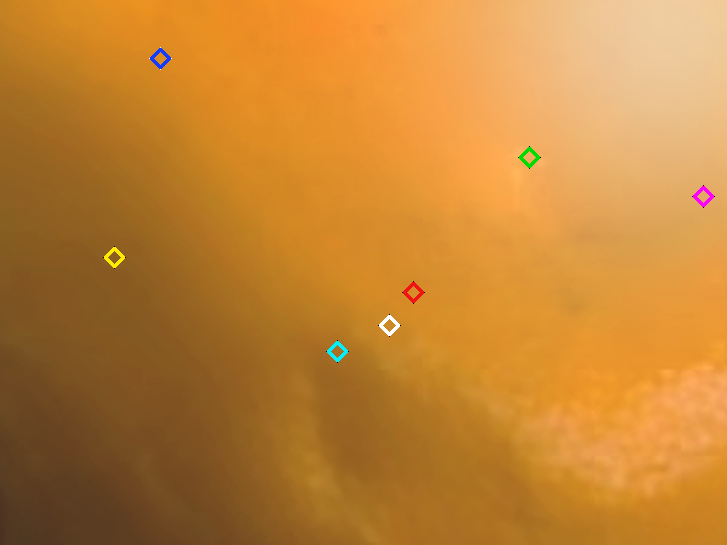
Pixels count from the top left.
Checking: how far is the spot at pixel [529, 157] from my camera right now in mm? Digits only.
61

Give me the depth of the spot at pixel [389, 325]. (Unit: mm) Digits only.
55

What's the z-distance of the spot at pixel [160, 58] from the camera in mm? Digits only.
57

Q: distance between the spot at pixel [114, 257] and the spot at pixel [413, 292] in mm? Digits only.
16

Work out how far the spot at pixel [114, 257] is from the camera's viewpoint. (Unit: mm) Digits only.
55

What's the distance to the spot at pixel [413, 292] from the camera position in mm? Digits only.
55

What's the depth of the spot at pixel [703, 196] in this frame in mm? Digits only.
61

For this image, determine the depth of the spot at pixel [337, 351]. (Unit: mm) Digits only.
54

